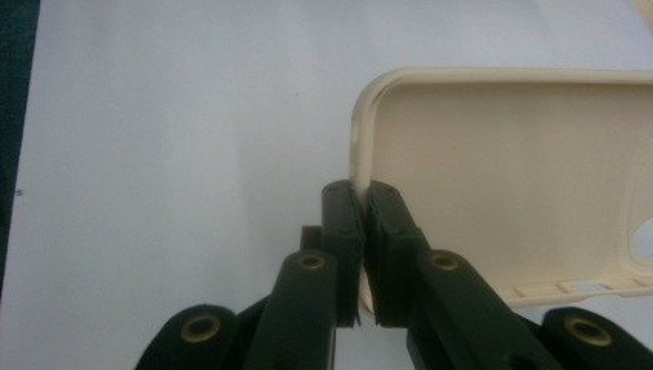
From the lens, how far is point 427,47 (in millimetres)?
248

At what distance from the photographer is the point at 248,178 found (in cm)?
18.5

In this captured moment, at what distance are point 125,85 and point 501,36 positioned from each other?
27.6 cm

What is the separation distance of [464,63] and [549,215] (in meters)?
0.177

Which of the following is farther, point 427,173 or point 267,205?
point 267,205

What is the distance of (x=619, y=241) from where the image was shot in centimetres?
11.7

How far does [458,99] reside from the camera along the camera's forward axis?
9.7 cm

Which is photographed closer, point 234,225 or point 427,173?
point 427,173

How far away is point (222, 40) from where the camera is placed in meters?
0.213

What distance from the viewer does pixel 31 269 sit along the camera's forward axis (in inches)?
5.88

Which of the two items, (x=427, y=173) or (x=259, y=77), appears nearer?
(x=427, y=173)

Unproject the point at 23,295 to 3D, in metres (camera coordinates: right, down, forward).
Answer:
(-0.132, 0.048, 0.145)

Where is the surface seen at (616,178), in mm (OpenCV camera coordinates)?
(95, -2, 109)

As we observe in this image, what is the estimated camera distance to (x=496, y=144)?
98 millimetres

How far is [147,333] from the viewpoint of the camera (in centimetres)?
15.0

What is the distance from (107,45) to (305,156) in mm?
134

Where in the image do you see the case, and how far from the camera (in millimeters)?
[499,178], 101 millimeters

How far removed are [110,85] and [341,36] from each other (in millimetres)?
149
